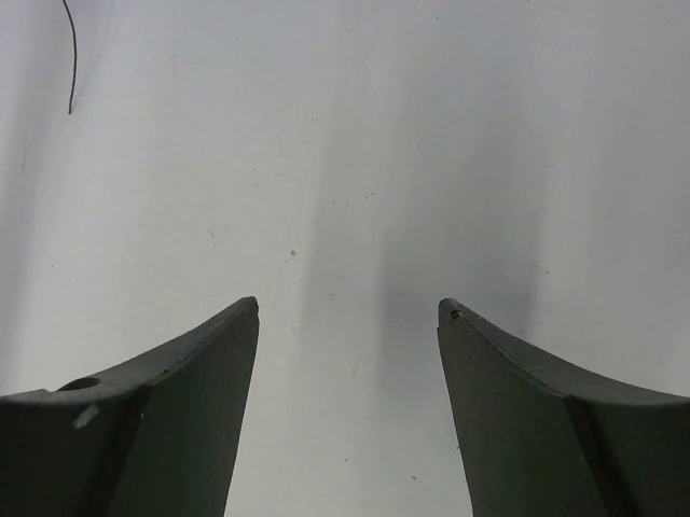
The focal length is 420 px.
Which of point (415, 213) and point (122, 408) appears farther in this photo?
point (415, 213)

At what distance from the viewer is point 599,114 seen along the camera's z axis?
19.7 cm

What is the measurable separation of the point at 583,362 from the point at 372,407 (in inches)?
4.23

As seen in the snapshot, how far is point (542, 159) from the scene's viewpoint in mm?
205

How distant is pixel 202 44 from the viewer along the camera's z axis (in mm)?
323

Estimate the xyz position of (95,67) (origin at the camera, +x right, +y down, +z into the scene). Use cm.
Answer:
(-22.6, -17.0, 38.1)

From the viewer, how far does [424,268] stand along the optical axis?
22.5 cm

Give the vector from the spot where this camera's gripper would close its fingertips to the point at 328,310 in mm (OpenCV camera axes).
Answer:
(-9, 16, 98)

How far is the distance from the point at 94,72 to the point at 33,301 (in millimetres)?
215

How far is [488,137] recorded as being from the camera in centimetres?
21.8

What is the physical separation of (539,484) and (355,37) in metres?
0.26

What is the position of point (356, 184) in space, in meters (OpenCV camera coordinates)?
(0.007, -0.042, 0.249)

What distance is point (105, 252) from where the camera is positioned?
34.3cm

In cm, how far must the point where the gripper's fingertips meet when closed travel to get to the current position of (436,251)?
9.1

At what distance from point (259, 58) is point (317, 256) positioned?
0.495ft

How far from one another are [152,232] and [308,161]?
0.14 metres

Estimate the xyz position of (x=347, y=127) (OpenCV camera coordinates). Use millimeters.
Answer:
(2, -78, 256)

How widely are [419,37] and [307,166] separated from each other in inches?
3.93

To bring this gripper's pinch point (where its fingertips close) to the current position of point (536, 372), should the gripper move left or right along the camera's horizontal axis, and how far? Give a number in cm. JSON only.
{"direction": "right", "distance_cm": 3.8}

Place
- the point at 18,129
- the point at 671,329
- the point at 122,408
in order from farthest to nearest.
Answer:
1. the point at 18,129
2. the point at 671,329
3. the point at 122,408

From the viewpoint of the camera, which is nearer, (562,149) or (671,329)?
(671,329)

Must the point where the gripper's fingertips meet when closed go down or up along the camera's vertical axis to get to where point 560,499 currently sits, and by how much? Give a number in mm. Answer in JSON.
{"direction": "down", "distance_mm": 23}

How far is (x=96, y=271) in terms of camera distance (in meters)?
0.34

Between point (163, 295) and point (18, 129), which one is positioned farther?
point (18, 129)

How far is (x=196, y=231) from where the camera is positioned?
0.30 metres

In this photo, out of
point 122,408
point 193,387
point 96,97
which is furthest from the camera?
point 96,97

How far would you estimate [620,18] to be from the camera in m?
0.20
